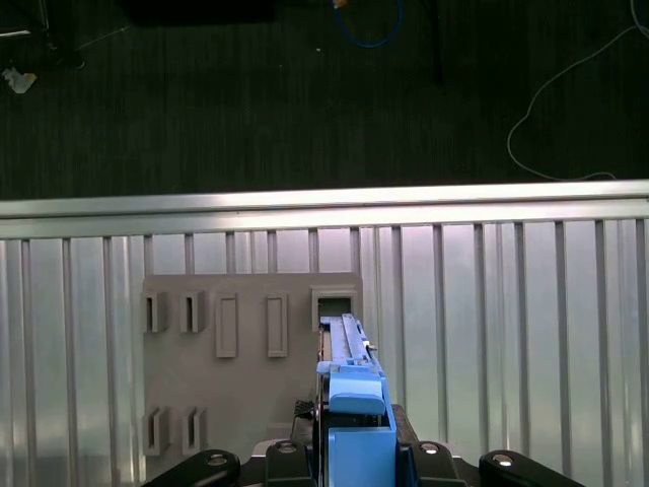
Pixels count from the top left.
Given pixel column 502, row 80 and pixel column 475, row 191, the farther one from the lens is pixel column 502, row 80.
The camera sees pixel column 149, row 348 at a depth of 0.376 m.
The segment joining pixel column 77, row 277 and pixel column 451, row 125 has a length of 1.116 m.
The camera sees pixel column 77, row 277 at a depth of 0.382 m.
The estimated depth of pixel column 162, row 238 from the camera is 0.383 m.
